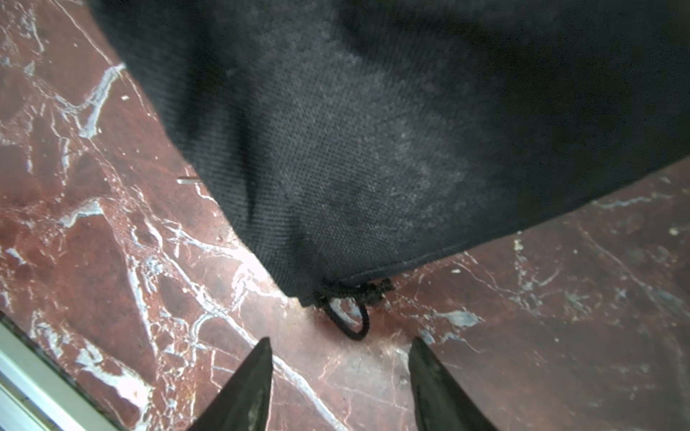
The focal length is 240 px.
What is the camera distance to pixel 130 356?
0.468 ft

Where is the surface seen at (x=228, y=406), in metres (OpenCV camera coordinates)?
(-0.029, 0.048, 0.063)

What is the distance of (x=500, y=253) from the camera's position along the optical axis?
0.11 m

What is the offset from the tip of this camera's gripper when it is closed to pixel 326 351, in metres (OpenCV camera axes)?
(-0.007, 0.017, 0.030)

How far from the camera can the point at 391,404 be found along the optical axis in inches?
4.79

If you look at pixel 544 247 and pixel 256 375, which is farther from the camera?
pixel 544 247

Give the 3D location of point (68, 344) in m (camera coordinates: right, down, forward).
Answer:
(-0.166, 0.076, 0.148)

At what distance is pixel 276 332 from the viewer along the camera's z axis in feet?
0.42

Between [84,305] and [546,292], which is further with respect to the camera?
[84,305]

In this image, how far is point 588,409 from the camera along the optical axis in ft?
0.36

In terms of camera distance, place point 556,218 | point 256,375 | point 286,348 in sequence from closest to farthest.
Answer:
point 256,375 < point 556,218 < point 286,348

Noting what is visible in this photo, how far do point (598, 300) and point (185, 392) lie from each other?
0.21 metres

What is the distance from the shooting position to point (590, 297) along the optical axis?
107 millimetres

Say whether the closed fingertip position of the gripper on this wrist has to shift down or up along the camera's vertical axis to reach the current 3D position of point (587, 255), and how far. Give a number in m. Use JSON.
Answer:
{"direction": "up", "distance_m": 0.033}

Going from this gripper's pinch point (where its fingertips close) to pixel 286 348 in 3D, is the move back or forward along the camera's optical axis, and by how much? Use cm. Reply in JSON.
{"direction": "forward", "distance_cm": 3.3}

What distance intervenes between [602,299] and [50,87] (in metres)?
0.30

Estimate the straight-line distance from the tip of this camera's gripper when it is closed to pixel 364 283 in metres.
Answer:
0.03

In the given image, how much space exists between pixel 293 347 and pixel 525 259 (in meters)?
0.12

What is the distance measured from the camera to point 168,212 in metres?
0.13

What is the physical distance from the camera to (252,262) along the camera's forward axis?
0.13 m

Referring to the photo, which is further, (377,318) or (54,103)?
(54,103)

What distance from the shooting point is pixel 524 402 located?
0.370 feet

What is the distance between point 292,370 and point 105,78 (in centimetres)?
18.2

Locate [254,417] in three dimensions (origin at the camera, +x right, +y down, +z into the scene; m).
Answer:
(-0.028, 0.063, 0.080)

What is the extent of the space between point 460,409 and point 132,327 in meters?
0.17

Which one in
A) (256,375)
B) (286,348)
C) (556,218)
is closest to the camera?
(256,375)

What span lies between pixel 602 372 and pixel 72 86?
0.993ft
